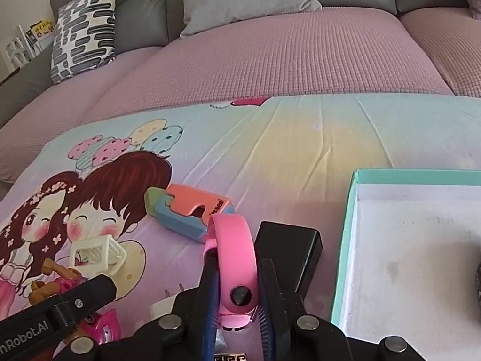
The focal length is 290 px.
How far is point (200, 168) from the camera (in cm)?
29.8
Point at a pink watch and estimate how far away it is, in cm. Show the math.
Pixel: (228, 233)
Edge pixels: (222, 213), (241, 328)
Apparent span = sqrt((241 - 222)^2 + (328 - 213)^2) = 117 px
Actual span: about 5.2 cm
Depth = focal length * actual span / apparent span = 290 * 5.2 / 117 = 12.9 cm
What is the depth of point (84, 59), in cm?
90.3
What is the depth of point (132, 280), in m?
0.230
